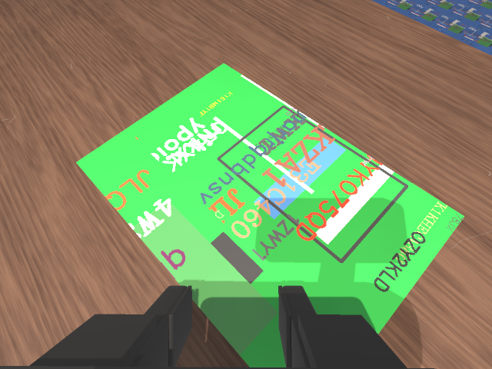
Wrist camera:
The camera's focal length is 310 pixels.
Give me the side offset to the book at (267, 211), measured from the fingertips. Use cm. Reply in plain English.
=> I need to move sideways to line up with the book at (267, 211), and the move is 1.6 cm to the right.
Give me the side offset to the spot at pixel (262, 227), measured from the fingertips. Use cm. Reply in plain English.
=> I need to move sideways to line up with the spot at pixel (262, 227), and the move is 1.3 cm to the right.
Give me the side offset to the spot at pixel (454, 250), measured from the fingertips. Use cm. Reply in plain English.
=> I need to move sideways to line up with the spot at pixel (454, 250), and the move is 13.1 cm to the right.
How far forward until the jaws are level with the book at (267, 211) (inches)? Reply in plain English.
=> Along the gripper's pointing direction, the book at (267, 211) lies ahead of the fingertips by 1.4 in.
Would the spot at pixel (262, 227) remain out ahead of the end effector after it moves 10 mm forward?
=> yes
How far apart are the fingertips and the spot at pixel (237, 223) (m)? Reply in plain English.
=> The separation between the fingertips and the spot at pixel (237, 223) measures 0.048 m.
